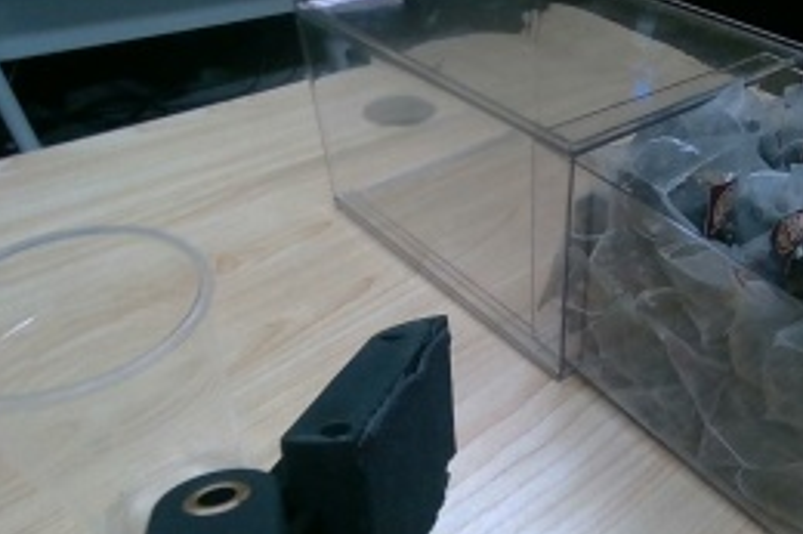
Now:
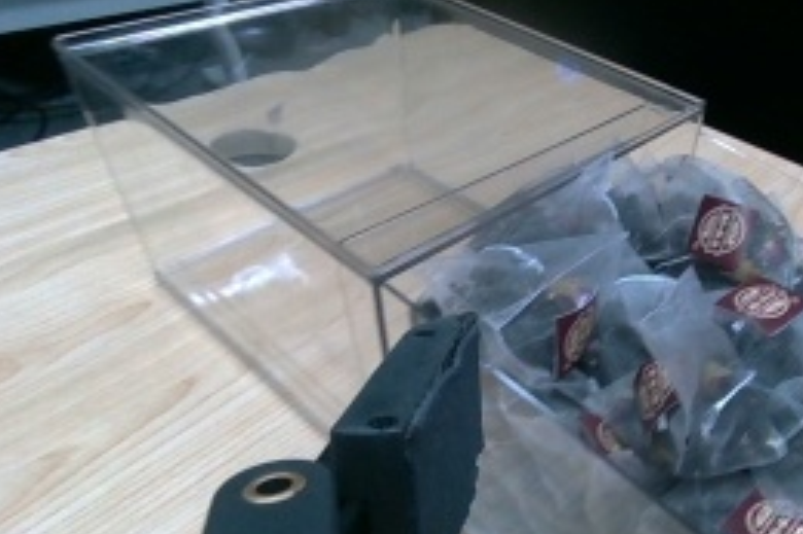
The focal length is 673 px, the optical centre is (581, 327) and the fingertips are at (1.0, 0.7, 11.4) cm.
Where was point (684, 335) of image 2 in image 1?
out of view
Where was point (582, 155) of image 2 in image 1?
[715, 85]
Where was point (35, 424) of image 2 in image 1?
[257, 303]
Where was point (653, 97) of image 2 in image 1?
[769, 48]
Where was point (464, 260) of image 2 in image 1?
[633, 149]
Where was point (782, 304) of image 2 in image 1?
out of view
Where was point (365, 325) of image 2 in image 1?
[552, 202]
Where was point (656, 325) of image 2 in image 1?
[788, 195]
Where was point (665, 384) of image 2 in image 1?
[801, 226]
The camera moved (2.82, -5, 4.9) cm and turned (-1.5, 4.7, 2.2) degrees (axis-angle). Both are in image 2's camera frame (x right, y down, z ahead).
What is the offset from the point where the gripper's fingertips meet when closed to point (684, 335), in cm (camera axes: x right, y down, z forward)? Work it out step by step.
Same point in image 1: out of view, so can't triangulate
Depth by eye ≈ 16.1 cm
Right of the camera = (x − centre x) × depth / focal length = (684 − 581) × 16.1 / 673 = 2.5 cm
Down from the camera = (y − centre y) × depth / focal length = (335 − 327) × 16.1 / 673 = 0.2 cm
From the fingertips = (right, down, depth) − fingertips = (2.5, 0.2, 16.1) − (1.0, 0.7, 11.4) = (1.5, -0.5, 4.7) cm
Between the fingers? no
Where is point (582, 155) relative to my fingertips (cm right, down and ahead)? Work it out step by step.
Same point in image 1: (715, 85)
Lens distortion: small
Without the rotation = (715, 85) rotated by (1.5, -4.7, -2.2) degrees = (650, 64)
Parallax in y = 64 − 155 = -91 px
Pixels from centre = 64 − 327 = -263 px
Depth = (focal length × move down − pixels from centre × move ahead) / parallax = (673 × (-5) − (-263) × 4.9) / (-91) = (-3365 − (-1288.7)) / (-91) = -2076.3 / (-91) = 22.8 cm
Right of the camera = (x − centre x) × depth / focal length = (582 − 581) × 22.8 / 673 = 0.0 cm
Down from the camera = (y − centre y) × depth / focal length = (155 − 327) × 22.8 / 673 = -5.8 cm
From the fingertips = (right, down, depth) − fingertips = (0.0, -5.8, 22.8) − (1.0, 0.7, 11.4) = (-1.0, -6.5, 11.4) cm
Between the fingers? no
